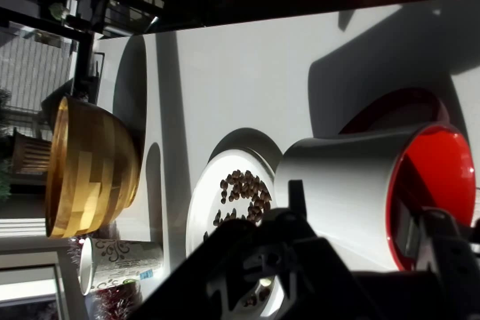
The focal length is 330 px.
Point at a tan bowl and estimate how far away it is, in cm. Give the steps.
Position in the image: (94, 178)
Edges: (83, 234), (103, 109)
Apparent size = √((103 − 83)² + (234 − 109)²) = 127 px
Real size ≈ 26.3 cm
Distance = focal length × real size ÷ apparent size = 330 × 26.3 ÷ 127 = 68.3 cm
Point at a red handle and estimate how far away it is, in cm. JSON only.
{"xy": [398, 111], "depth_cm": 24.5}
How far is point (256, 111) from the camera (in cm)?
40.7
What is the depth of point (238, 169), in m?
0.420
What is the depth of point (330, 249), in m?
0.098
